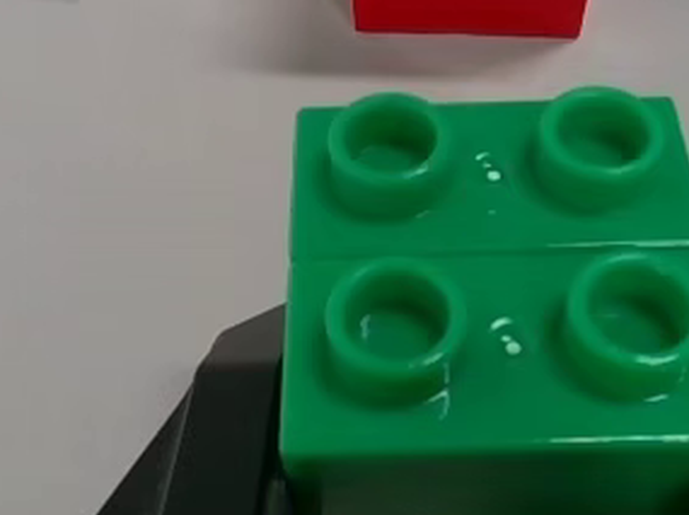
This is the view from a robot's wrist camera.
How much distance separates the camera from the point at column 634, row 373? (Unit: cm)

6.5

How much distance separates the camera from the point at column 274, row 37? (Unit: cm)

12.9

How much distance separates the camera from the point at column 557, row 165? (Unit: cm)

7.4

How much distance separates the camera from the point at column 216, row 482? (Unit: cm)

6.9

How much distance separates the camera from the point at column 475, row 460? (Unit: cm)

6.6

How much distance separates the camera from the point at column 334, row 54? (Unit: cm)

12.9

